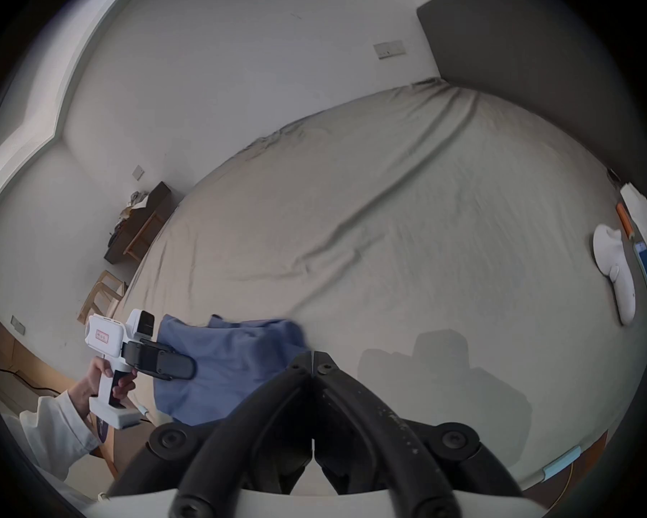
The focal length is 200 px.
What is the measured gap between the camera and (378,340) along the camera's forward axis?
0.655 ft

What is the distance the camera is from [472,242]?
214mm

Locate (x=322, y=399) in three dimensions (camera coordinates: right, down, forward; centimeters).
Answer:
(0.0, 5.9, 7.3)

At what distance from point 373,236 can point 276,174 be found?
0.460 meters

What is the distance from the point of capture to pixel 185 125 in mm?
1056

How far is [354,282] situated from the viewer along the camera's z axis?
0.256 meters

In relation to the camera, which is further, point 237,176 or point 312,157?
point 237,176

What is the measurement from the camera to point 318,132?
73.7cm

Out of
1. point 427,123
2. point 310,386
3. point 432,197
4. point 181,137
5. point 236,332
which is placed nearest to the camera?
point 310,386

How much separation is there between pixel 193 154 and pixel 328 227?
1.566 metres

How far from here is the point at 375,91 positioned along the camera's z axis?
94.8 centimetres

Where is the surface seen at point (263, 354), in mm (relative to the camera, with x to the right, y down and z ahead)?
(-66, 106, 204)

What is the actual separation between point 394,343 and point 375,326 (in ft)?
0.096

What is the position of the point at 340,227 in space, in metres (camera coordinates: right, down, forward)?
(0.027, -0.052, 0.327)

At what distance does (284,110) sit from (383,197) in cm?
117.2

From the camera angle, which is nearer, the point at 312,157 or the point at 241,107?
the point at 312,157

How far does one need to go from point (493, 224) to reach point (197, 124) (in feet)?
5.530

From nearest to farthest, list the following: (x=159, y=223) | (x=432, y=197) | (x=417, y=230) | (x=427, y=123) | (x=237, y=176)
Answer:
(x=417, y=230), (x=432, y=197), (x=427, y=123), (x=237, y=176), (x=159, y=223)

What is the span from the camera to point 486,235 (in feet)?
0.685

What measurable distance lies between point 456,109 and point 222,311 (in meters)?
0.846

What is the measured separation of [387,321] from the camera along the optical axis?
0.684 feet

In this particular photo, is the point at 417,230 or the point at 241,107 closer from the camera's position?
the point at 417,230

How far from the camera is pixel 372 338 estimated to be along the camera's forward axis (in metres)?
0.203
